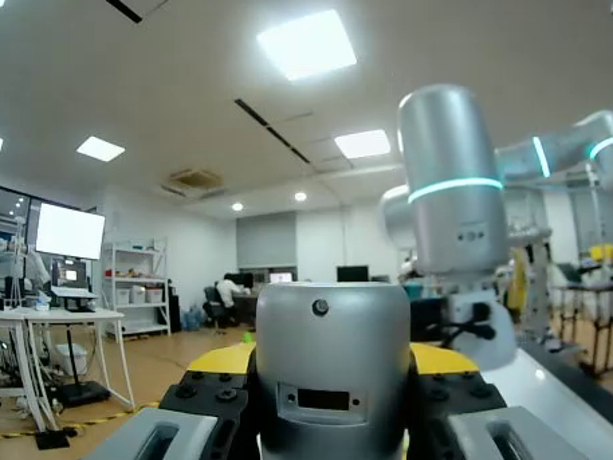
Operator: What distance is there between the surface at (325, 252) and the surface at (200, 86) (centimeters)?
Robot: 374.4
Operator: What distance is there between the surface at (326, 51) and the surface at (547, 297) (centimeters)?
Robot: 259.5
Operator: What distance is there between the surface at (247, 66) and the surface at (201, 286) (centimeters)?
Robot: 442.8
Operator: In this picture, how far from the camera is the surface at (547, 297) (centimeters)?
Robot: 161.5
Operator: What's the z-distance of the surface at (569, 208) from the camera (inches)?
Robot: 139.7
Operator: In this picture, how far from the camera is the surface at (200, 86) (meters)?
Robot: 2.216
